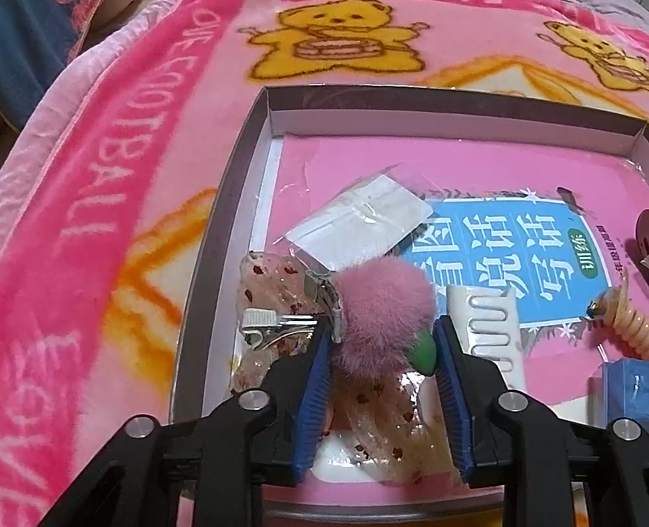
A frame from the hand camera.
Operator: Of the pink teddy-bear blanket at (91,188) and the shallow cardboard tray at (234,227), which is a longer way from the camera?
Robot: The pink teddy-bear blanket, by depth.
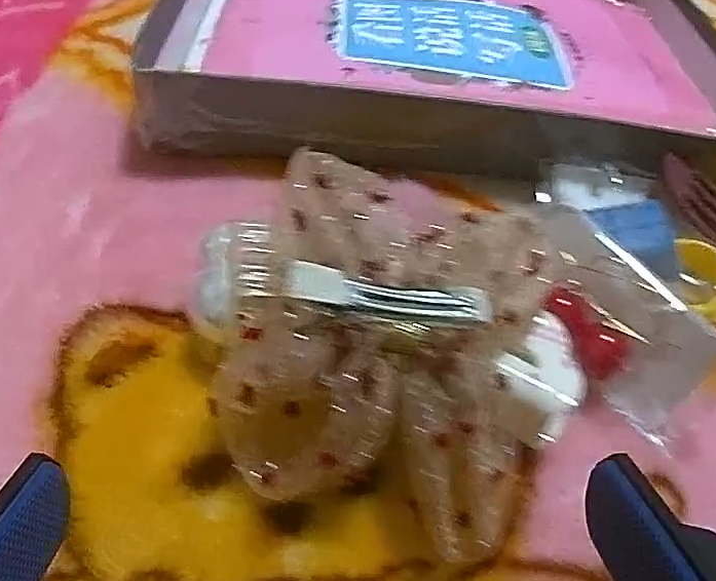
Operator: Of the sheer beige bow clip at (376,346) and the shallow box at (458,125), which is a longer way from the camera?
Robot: The shallow box, by depth.
